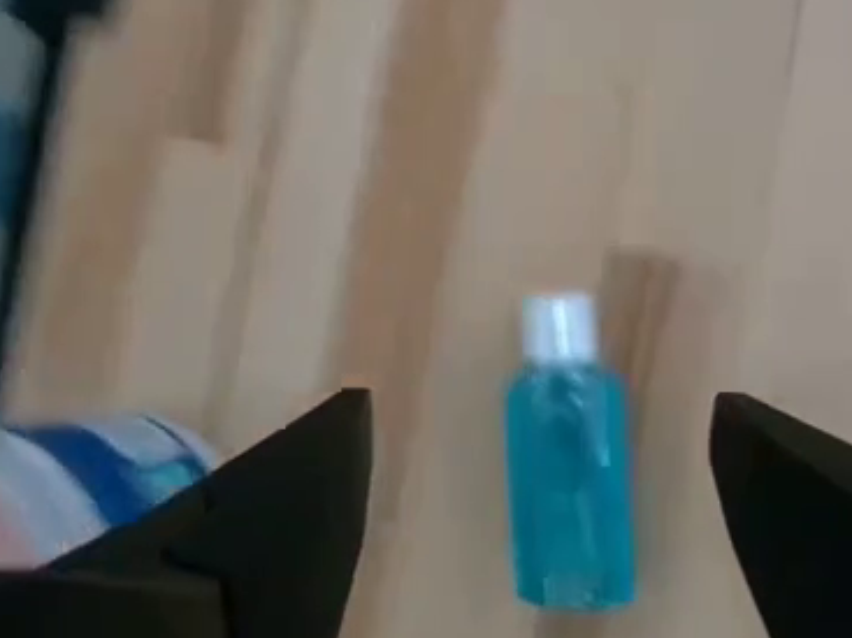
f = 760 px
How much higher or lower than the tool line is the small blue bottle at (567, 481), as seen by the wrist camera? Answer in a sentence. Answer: Shift 7.0 cm down to line up.
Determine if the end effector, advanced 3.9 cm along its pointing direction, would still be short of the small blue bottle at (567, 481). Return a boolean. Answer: True
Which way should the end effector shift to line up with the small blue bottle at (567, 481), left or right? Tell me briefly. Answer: Right, no doubt.
